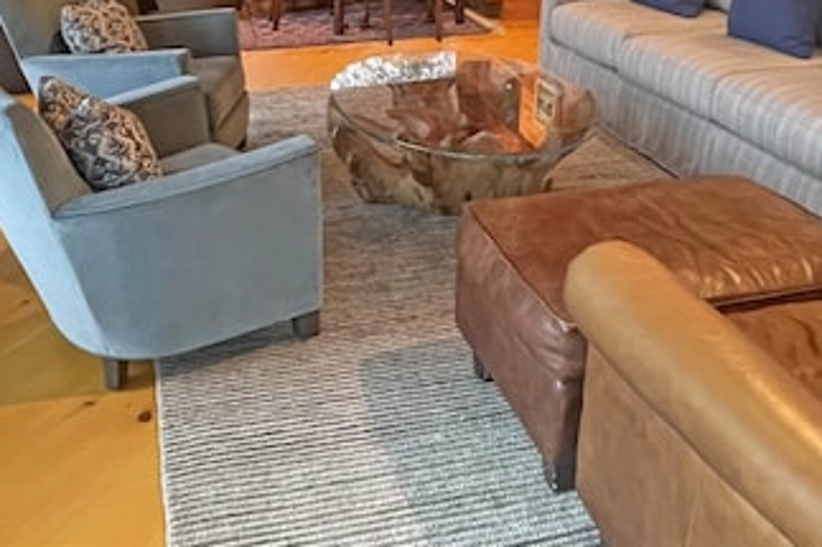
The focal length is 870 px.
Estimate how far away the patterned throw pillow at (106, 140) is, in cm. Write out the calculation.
Endpoints: (49, 76), (122, 188)
Actual span: about 32.5 cm
Apparent span = sqrt((122 - 49)^2 + (188 - 76)^2) = 134 px
Distance from the camera = focal length * actual span / apparent span = 870 * 32.5 / 134 = 211.0 cm
